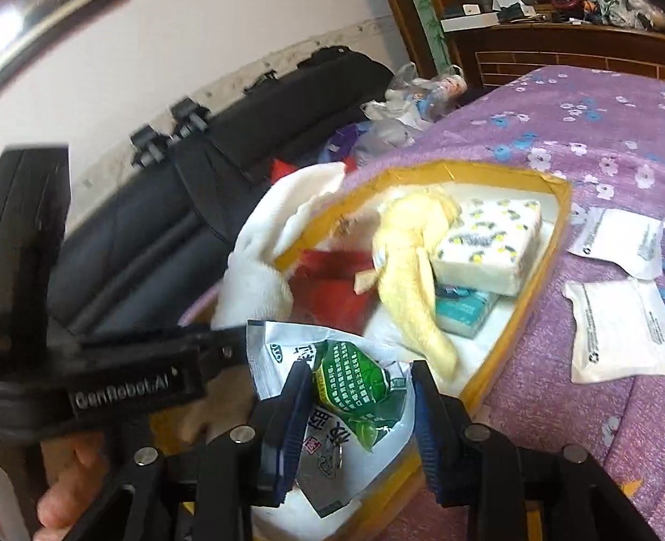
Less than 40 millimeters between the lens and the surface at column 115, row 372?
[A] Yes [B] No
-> [B] No
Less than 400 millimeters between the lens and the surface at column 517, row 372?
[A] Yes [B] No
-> [A] Yes
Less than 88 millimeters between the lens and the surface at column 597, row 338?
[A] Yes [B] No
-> [B] No
